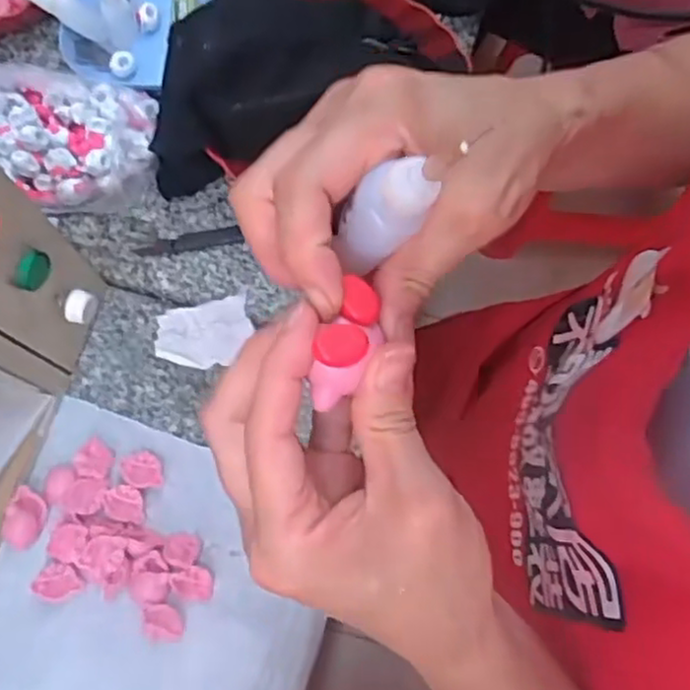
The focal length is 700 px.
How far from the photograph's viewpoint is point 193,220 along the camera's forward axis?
0.648 m

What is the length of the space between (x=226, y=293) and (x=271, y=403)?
0.432m

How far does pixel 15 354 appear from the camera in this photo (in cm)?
50.6

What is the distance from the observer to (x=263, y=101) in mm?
576

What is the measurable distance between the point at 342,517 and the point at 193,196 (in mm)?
496

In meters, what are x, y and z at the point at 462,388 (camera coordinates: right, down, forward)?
(0.081, 0.030, 0.483)

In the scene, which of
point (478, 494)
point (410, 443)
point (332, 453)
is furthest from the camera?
point (478, 494)

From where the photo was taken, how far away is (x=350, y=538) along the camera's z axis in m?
0.213

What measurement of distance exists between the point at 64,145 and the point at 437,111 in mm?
505

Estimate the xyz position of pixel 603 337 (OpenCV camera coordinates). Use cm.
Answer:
(10.8, -0.3, 29.4)

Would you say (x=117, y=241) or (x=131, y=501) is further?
(x=117, y=241)

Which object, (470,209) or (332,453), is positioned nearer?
(470,209)

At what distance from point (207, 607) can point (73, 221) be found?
36.0 centimetres

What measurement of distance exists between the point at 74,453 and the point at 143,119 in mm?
304

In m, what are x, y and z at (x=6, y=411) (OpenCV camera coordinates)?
(-0.273, 0.054, 0.567)

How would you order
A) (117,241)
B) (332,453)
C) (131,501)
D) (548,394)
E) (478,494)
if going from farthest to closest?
(117,241)
(131,501)
(478,494)
(548,394)
(332,453)

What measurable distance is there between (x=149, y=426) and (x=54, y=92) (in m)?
0.318

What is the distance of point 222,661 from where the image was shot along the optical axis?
1.815 ft

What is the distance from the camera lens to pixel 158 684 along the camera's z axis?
1.798 feet

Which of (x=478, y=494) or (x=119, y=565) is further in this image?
(x=119, y=565)

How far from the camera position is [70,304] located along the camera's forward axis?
547 millimetres

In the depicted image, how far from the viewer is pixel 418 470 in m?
0.214

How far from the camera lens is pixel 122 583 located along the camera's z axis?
545mm
